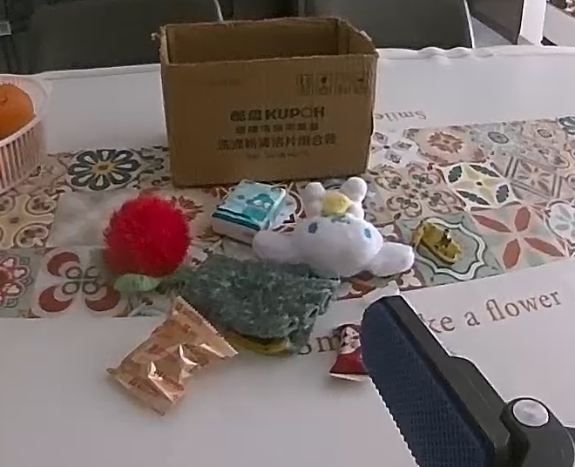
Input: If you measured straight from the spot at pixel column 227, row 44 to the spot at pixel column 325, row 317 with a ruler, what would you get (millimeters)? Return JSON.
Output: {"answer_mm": 367}
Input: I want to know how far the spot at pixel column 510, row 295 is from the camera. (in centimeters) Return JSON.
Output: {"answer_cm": 49.5}
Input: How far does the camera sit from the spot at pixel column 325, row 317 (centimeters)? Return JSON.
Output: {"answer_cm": 47.1}
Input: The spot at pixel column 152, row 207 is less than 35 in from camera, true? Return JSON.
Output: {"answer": true}
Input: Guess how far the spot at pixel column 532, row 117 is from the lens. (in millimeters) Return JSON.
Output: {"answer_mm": 782}
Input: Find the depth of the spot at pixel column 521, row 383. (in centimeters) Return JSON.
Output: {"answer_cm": 41.7}
